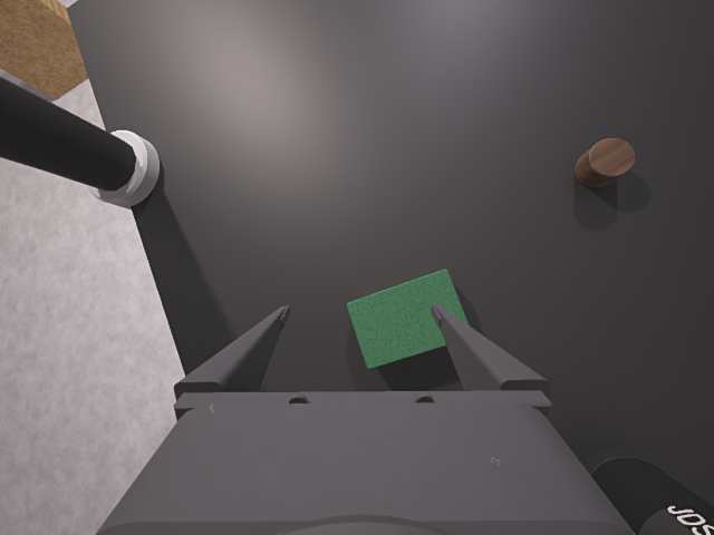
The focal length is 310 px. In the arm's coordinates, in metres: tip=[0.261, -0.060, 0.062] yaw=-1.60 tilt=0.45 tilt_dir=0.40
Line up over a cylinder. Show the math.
Cylinder: pixel (605, 163)
Spot straight below the gripper: (383, 305)
Offset right in the picture: about 0.184 m
Offset up in the picture: about 0.115 m
Picture right, in the arm's axes = (cos(yaw), sin(yaw)) = (cos(-1.60), sin(-1.60)) = (-0.029, -1.000)
Picture up, in the arm's axes = (-sin(yaw), cos(yaw)) = (1.000, -0.029)
Move = offset right * picture right + offset up * picture up = 0.184 * (-0.029, -1.000) + 0.115 * (1.000, -0.029) = (0.110, -0.187) m
Goal = tip + move = (0.261, -0.060) + (0.110, -0.187) = (0.371, -0.247) m
Length of the move = sqrt(0.110^2 + (-0.187)^2) = 0.217 m
Already lined up (within 0.02 m)? 0.217 >= 0.02, so no
